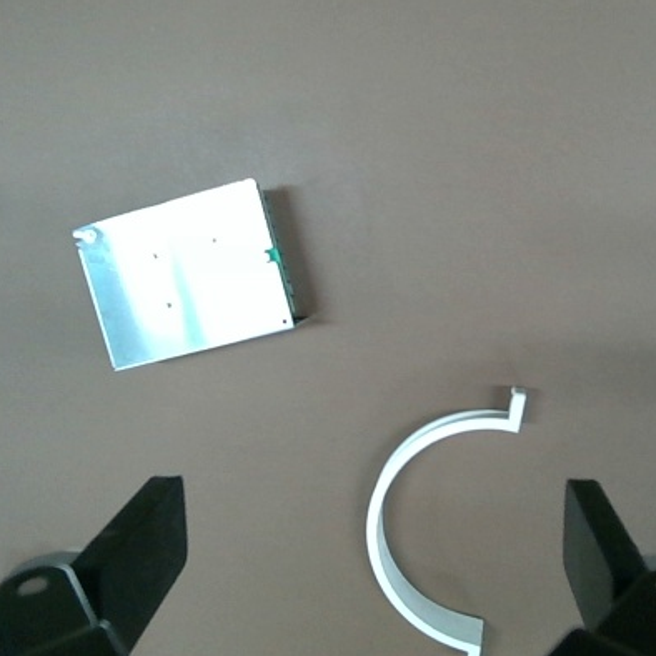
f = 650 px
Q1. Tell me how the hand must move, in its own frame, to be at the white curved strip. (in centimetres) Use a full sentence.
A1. In the tool frame, the white curved strip is offset from the fingertips by 3.1 centimetres to the right, 20.8 centimetres down and 26.3 centimetres forward.

